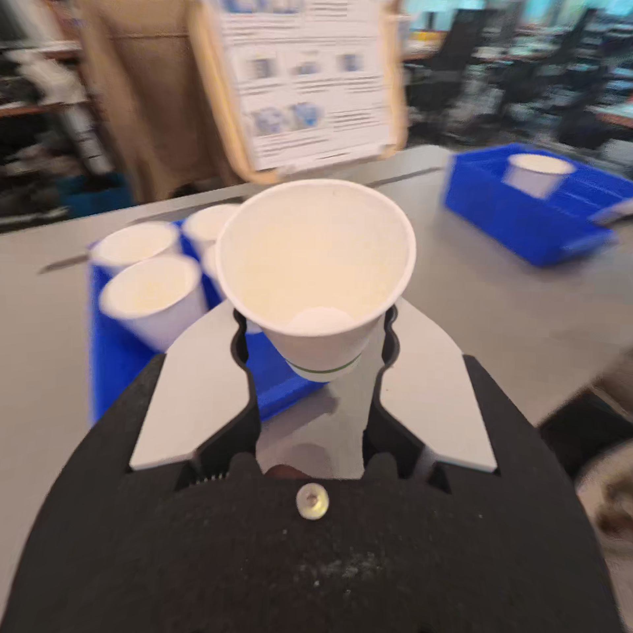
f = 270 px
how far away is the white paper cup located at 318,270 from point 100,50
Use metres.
1.566 metres
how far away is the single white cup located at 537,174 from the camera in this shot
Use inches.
Looks like 18.9 inches.
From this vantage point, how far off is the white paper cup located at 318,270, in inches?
It's about 6.3 inches away.
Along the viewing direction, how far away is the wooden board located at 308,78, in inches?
Somewhere near 16.6 inches.
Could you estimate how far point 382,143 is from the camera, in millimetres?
Point 382,143 sits about 503 millimetres away.
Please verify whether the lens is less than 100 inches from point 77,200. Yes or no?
yes
